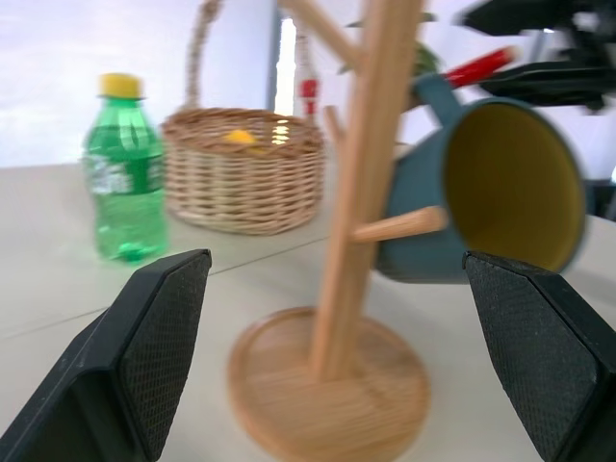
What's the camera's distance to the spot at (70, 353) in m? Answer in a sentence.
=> The distance between the camera and the spot at (70, 353) comes out to 0.060 m.
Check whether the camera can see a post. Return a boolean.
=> True
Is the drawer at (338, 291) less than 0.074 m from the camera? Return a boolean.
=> The camera can't see the drawer from here.
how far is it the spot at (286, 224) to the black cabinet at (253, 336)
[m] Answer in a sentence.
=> I don't see the black cabinet anywhere in the frame.
